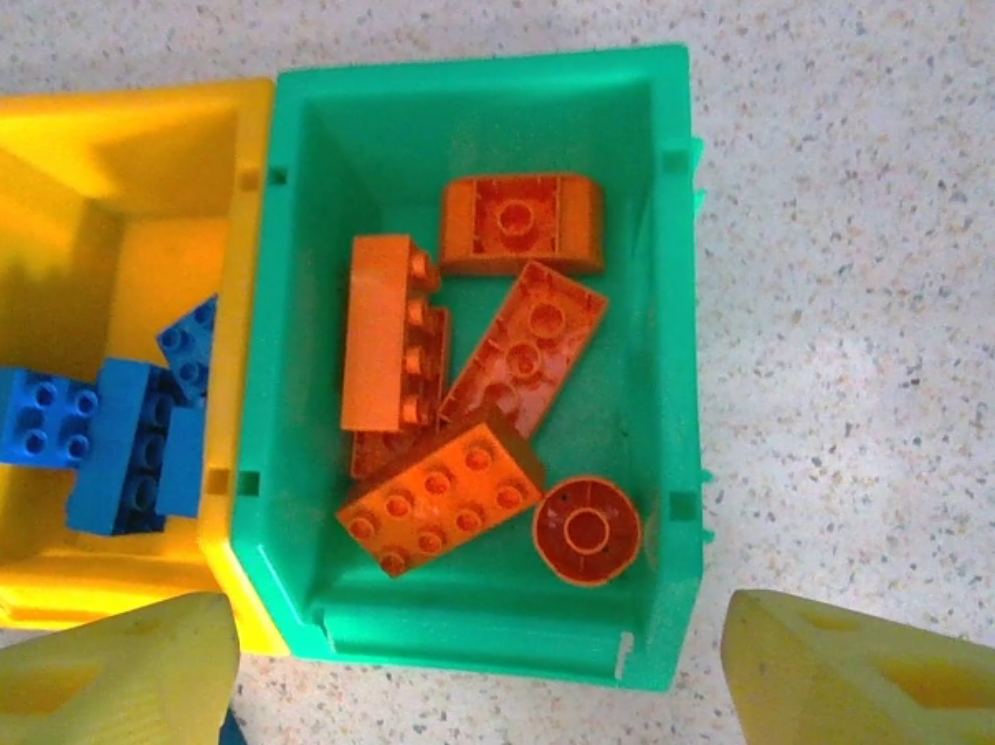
Query: From the wrist camera view, is the green bin located at (665, 230) on the gripper's left side?
Result: no
Query: Is the green bin located at (665, 230) still farther away than 76 mm along the line the tool tip is pointing?
Result: yes
Query: My hand camera: how far up or down to the green bin located at (665, 230) from my aim?
Result: up 34 mm
